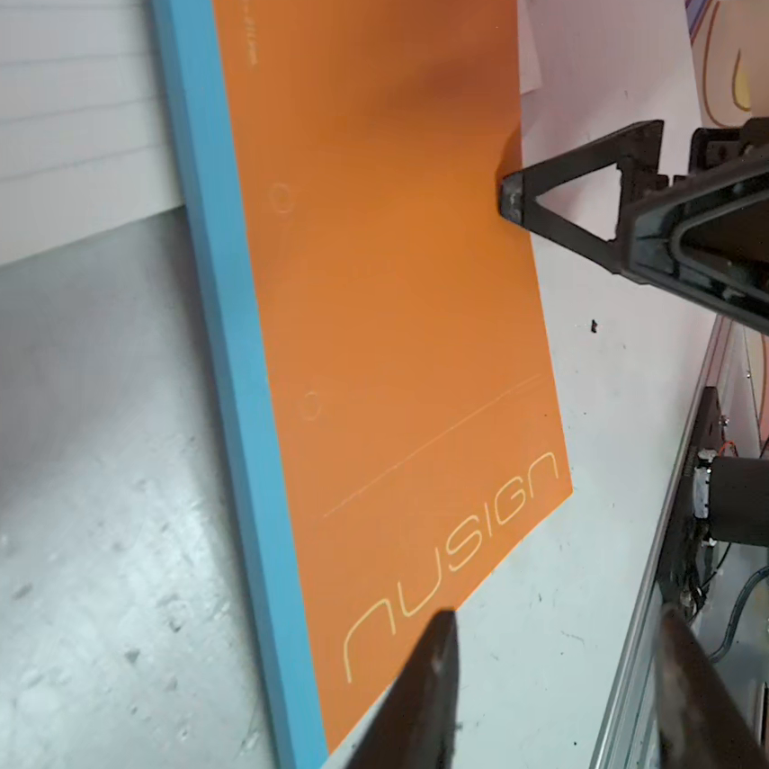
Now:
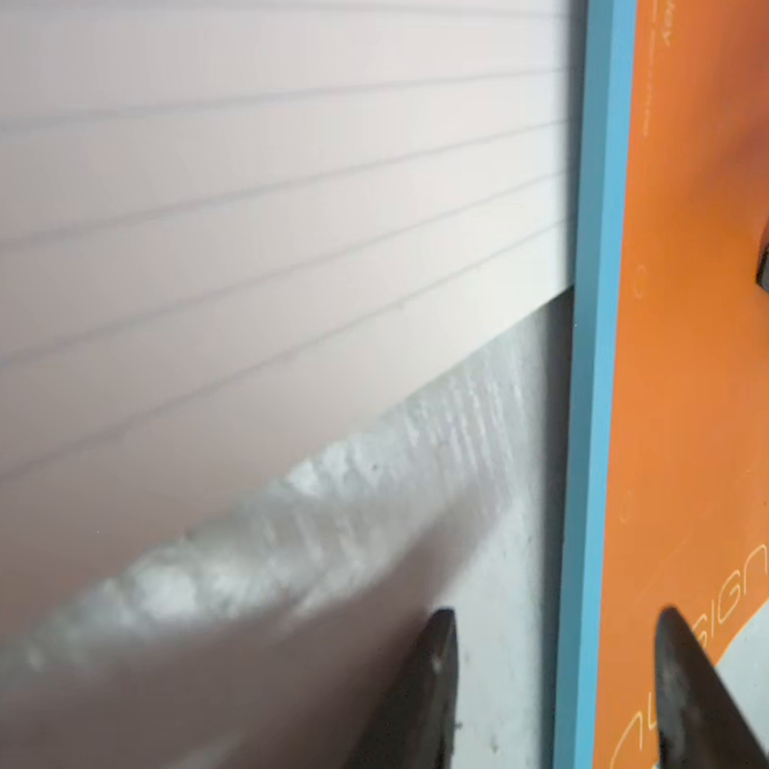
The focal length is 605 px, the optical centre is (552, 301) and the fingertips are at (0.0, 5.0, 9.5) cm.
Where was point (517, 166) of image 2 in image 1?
[76, 91]
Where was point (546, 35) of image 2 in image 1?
out of view
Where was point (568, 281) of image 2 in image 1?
[177, 198]
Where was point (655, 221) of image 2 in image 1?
[294, 144]
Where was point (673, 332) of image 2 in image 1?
[366, 253]
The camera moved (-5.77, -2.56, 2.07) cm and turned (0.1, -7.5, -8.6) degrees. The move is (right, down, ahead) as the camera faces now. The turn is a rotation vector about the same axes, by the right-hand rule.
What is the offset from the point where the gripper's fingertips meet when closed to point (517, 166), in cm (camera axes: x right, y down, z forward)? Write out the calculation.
In image 1: (76, 91)
Lens distortion: small
Corrected for the turn = (76, 91) rotated by (-0.1, 7.5, 8.6) degrees = (225, 52)
Disparity in x = 225 − 517 = -292 px
Pixels from centre = 225 − 552 = -327 px
Depth = (focal length × move right − pixels from centre × move ahead) ÷ disparity = (605 × (-5.77) − (-327) × 2.07) ÷ (-292) = (-3490.85 − (-676.89)) ÷ (-292) = -2813.96 ÷ (-292) = 9.6 cm
Right of the camera ≈ -0.6 cm
Down from the camera ≈ -2.0 cm
From the fingertips = (right, down, depth) − fingertips = (-0.6, -2.0, 9.6) − (0.0, 5.0, 9.5) = (-0.6, -7.0, 0.1) cm
Between the fingers? no
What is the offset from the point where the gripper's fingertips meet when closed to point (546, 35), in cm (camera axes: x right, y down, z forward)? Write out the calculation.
In image 1: out of view, so can't triangulate
Estimated depth ≈ 10.0 cm
Right of the camera ≈ -0.1 cm
Down from the camera ≈ -4.1 cm
From the fingertips = (right, down, depth) − fingertips = (-0.1, -4.1, 10.0) − (0.0, 5.0, 9.5) = (-0.1, -9.1, 0.5) cm
Between the fingers? no
